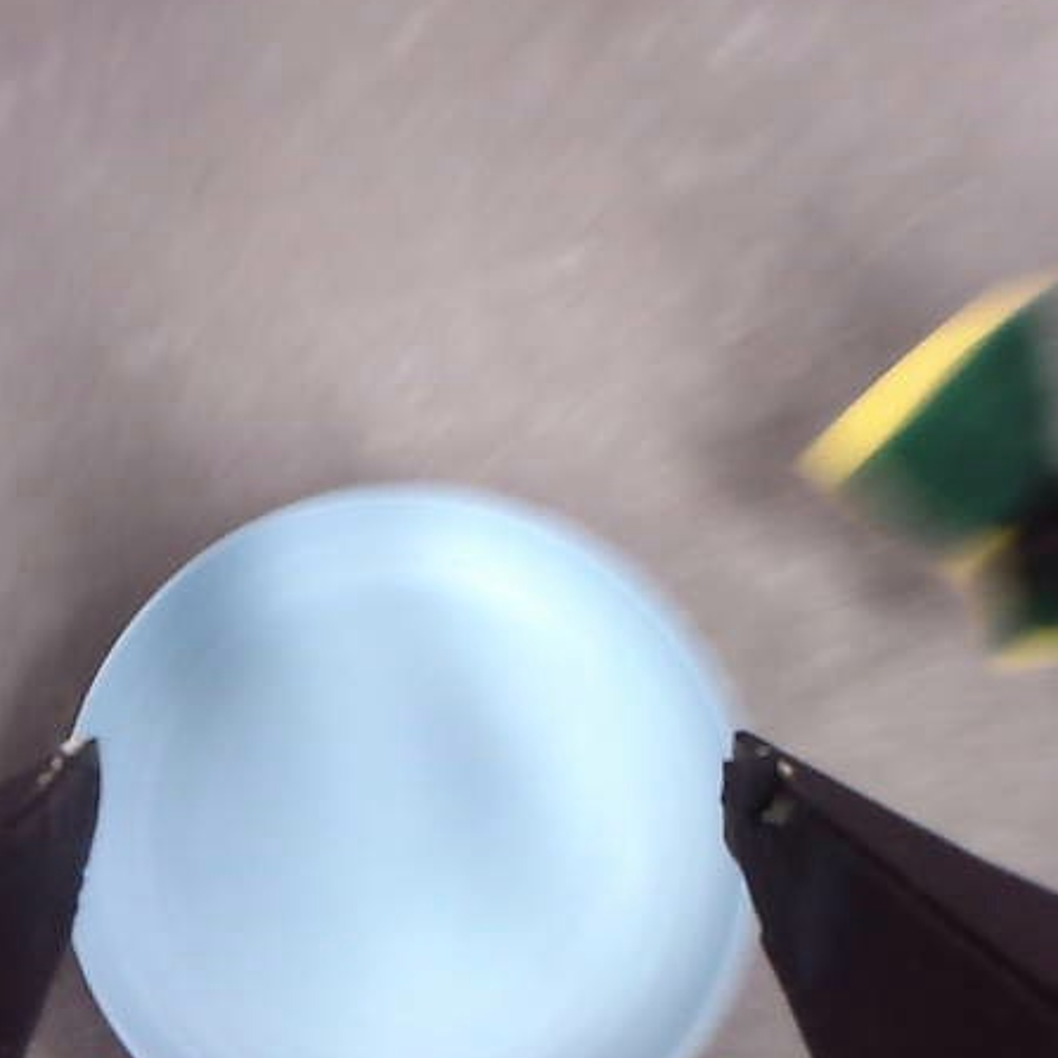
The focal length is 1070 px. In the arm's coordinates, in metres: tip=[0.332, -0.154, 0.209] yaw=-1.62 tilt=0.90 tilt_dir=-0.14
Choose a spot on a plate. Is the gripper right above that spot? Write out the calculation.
Plate: at (413, 874)
Going straight down, the gripper lands at: (343, 1012)
Offset right in the image ≈ 0.019 m
Offset up in the image ≈ 0.037 m
Image right, in the arm's axes = (cos(yaw), sin(yaw)) = (cos(-1.62), sin(-1.62)) = (-0.049, -0.999)
Image up, in the arm's axes = (-sin(yaw), cos(yaw)) = (0.999, -0.049)
Move = offset right · image right + offset up · image up = 0.019 · (-0.049, -0.999) + 0.037 · (0.999, -0.049) = (0.036, -0.021) m
Target = tip + move = (0.332, -0.154) + (0.036, -0.021) = (0.368, -0.175) m
Length of the move = √(0.036² + (-0.021)²) = 0.042 m
Lined up (within 0.02 m)? 0.042 ≥ 0.02, so no
